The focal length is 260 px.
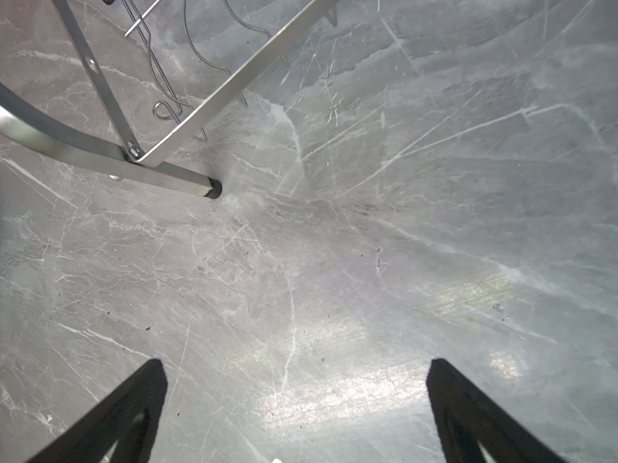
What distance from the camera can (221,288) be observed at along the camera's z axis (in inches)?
8.70

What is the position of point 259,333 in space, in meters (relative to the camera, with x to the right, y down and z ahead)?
(-0.041, 0.077, 0.212)

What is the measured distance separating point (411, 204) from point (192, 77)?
0.216 meters

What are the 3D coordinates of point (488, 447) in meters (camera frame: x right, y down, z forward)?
(0.046, 0.051, 0.069)

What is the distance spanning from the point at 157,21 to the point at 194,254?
21.4 centimetres

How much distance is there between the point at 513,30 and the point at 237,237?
240 millimetres

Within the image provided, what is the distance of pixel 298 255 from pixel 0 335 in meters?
0.360

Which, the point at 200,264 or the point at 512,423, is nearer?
the point at 512,423

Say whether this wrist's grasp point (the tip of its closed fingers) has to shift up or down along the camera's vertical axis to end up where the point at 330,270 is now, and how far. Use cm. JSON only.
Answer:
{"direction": "up", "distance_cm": 2.1}

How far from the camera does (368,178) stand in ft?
0.638

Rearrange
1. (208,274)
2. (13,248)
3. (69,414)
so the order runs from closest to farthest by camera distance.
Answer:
1. (208,274)
2. (69,414)
3. (13,248)

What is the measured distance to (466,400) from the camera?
0.077 m

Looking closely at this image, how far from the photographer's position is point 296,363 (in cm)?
20.5

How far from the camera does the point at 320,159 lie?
203mm

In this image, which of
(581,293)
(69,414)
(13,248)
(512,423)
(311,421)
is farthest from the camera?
(13,248)

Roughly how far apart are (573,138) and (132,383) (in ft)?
0.840

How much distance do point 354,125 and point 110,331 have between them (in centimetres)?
28.5

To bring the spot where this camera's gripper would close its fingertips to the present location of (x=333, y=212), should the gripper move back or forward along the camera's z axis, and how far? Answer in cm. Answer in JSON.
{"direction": "forward", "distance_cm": 10.4}

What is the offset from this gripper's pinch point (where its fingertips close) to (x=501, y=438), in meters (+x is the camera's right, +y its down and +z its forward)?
(0.048, -0.003, -0.032)

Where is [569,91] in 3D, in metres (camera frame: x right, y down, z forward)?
(0.164, -0.082, 0.167)

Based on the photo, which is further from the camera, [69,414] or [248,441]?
[69,414]

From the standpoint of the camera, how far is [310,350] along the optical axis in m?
0.202

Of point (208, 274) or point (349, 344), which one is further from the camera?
point (208, 274)

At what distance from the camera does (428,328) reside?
18.4 cm

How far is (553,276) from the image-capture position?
0.551 ft

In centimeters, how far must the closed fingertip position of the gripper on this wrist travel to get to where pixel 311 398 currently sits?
12.7

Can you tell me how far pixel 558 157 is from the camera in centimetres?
16.8
